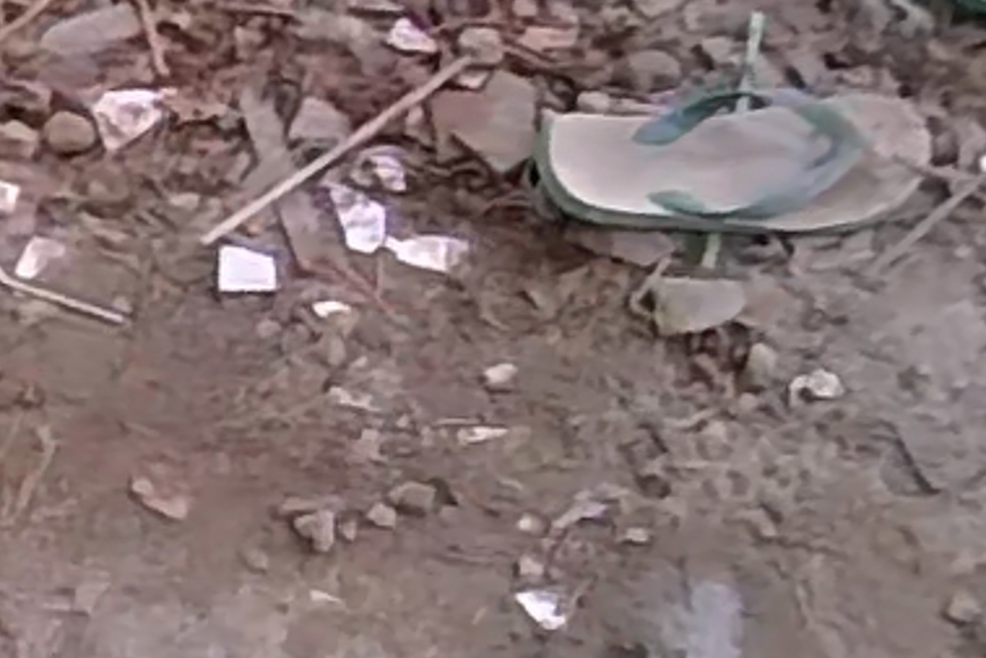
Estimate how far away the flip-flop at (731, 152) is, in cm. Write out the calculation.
Edge pixels: (534, 157), (931, 157)
Actual span: about 27.4 cm
Span in the image = 931 - 534 = 397 px
Focal length: about 1480 px
Distance = focal length * actual span / span in the image = 1480 * 27.4 / 397 = 102.1 cm
